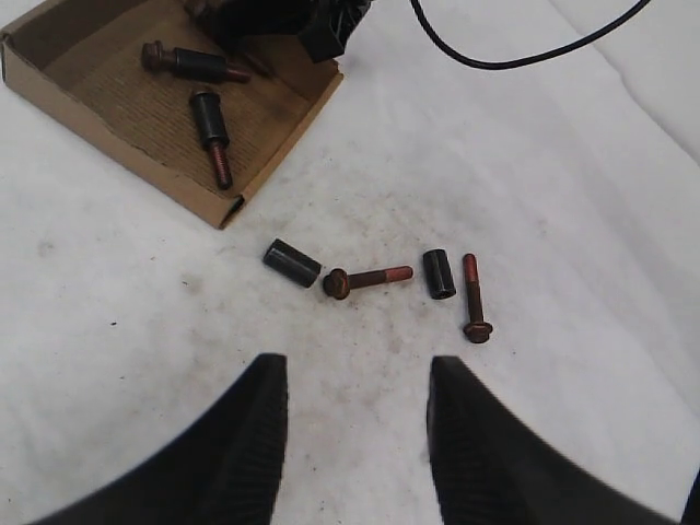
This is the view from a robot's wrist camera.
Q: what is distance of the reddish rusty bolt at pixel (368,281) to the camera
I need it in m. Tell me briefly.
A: About 0.359 meters from the camera.
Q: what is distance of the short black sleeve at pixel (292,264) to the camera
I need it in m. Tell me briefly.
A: About 0.330 meters from the camera.
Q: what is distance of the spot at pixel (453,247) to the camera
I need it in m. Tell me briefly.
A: About 0.426 meters from the camera.
